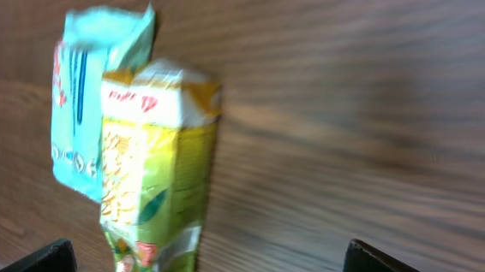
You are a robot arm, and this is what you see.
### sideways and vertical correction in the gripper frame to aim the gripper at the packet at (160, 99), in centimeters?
Left by 2.2 cm and up by 4.0 cm.

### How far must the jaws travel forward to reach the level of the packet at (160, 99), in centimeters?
5.5 cm.

